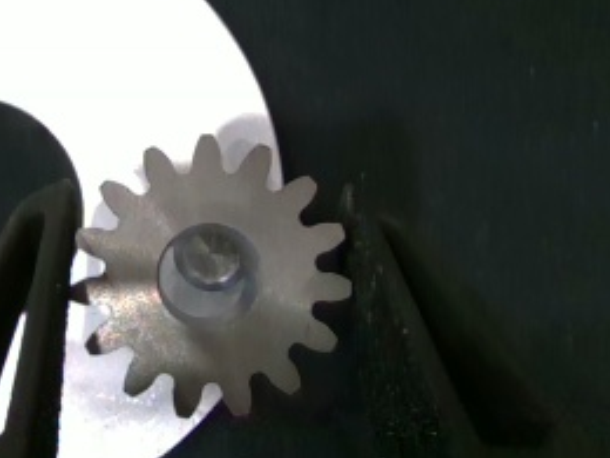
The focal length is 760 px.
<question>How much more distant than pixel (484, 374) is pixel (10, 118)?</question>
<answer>6.7 cm</answer>
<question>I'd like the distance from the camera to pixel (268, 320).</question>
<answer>11.8 cm</answer>
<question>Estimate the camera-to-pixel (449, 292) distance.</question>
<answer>10.5 cm</answer>
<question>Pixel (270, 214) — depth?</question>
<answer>12.2 cm</answer>
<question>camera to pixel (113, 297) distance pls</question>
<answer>11.2 cm</answer>
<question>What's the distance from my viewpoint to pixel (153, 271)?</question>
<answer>11.4 cm</answer>
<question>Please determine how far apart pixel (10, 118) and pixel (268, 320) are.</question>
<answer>8.4 cm</answer>
